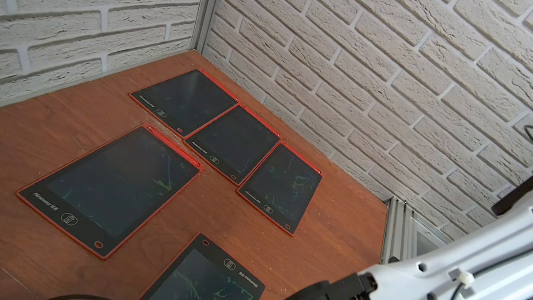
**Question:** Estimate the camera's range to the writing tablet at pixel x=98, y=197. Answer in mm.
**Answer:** 395 millimetres.

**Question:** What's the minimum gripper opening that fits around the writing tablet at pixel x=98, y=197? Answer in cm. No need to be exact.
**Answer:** 15 centimetres.

